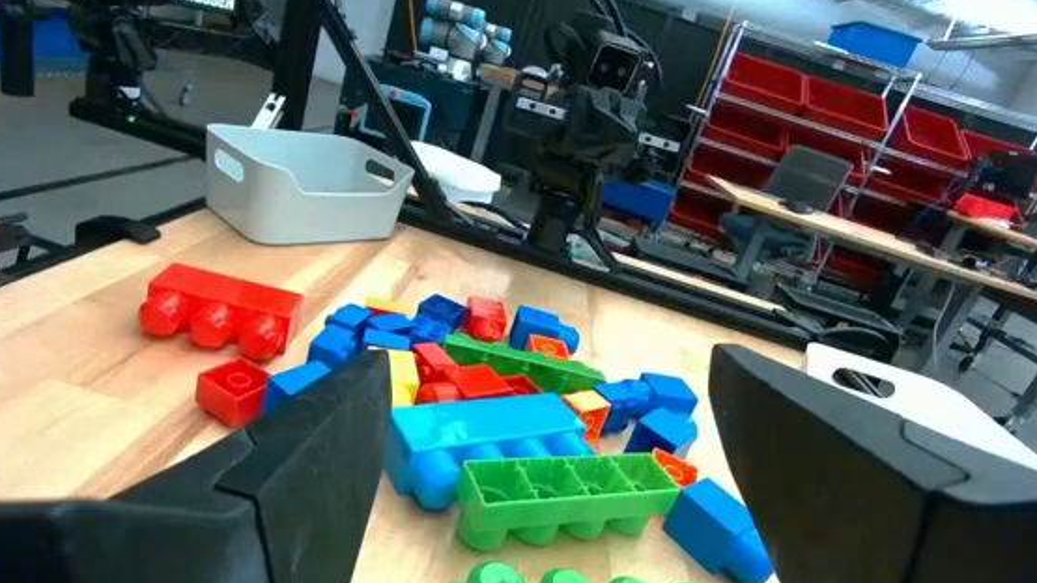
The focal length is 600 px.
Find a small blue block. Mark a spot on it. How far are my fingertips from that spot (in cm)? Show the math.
Where the fingertips would meet: at (546, 375), depth ≈ 10.9 cm
Small blue block: at (664, 428), depth ≈ 41.8 cm
Forward = object depth − fingertip depth = 41.8 − 10.9 = 30.9 cm
Right of the fingertips ≈ 11.2 cm
Down from the fingertips ≈ 9.0 cm
Distance = √(forward² + right² + down²) = √(30.9² + 11.2² + 9.0²) = 34.1 cm
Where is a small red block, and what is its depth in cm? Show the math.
Location: (232, 385)
Edges: (197, 383), (262, 399)
Span in the image = √((262 − 197)² + (399 − 383)²) = 67 px
Real span ≈ 3.8 cm
Depth = focal length × real span / span in the image = 600 × 3.8 / 67 = 34.0 cm
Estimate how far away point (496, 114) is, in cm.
309.6
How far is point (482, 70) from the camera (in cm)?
305.4
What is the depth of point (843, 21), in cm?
476.9
